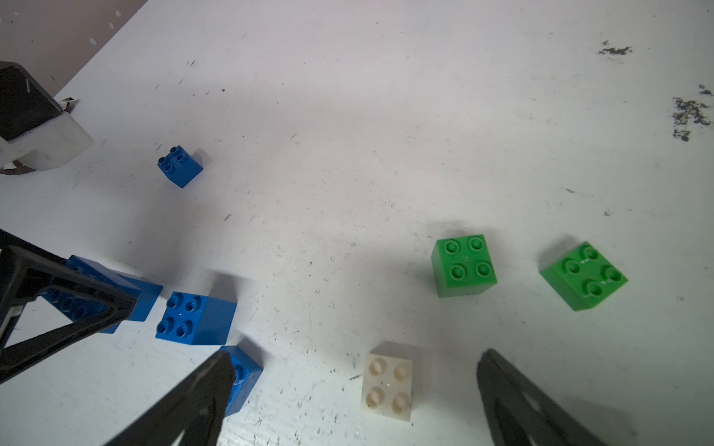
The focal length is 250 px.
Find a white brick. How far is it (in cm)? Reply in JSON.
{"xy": [388, 386], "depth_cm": 16.1}
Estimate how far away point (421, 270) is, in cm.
20.7
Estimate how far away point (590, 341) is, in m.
0.170
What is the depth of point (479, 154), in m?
0.241
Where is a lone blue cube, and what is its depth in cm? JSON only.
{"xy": [179, 166], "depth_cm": 27.5}
